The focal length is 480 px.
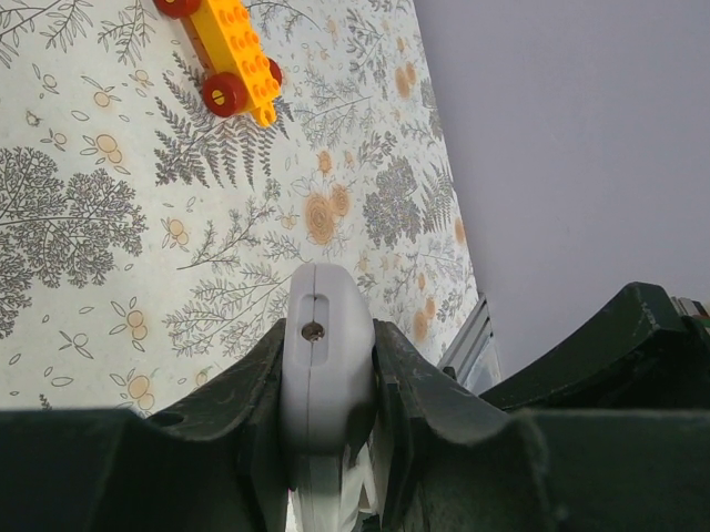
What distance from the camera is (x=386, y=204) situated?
0.530 meters

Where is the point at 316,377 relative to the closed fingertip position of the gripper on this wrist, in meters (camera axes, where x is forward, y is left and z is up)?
(-0.051, 0.003, -0.003)

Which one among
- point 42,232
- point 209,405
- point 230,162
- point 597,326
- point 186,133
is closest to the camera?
point 209,405

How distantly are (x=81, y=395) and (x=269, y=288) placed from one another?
0.493 feet

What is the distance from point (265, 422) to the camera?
3.12 inches

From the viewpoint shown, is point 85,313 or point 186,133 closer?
point 85,313

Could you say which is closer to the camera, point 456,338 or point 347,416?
point 347,416

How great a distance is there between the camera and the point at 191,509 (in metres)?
0.050

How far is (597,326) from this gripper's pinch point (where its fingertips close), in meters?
0.084

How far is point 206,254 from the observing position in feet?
1.001

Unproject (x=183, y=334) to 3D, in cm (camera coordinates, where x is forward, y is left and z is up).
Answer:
(28.3, 10.3, -4.1)

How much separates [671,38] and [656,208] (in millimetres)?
210

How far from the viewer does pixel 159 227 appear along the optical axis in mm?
277

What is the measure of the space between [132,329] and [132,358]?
15mm

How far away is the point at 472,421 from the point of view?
74 millimetres

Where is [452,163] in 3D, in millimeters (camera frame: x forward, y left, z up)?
(749, -151, 160)

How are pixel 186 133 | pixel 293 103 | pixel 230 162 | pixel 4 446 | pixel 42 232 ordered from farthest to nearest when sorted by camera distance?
1. pixel 293 103
2. pixel 230 162
3. pixel 186 133
4. pixel 42 232
5. pixel 4 446

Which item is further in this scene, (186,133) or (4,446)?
(186,133)

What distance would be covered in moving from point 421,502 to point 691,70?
2.301 feet

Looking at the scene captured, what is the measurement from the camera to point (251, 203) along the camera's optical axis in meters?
0.345

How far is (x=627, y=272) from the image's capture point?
0.686 metres

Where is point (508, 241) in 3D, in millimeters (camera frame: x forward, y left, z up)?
(751, -240, 39)

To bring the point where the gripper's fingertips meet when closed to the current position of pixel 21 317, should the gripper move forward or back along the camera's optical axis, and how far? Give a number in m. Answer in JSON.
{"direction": "forward", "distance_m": 0.061}

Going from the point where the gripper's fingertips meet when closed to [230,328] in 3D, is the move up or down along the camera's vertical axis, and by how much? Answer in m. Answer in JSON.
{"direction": "down", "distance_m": 0.021}

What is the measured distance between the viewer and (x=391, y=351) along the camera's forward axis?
114 mm

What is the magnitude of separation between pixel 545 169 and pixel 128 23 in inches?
22.87

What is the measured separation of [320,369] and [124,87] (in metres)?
0.242
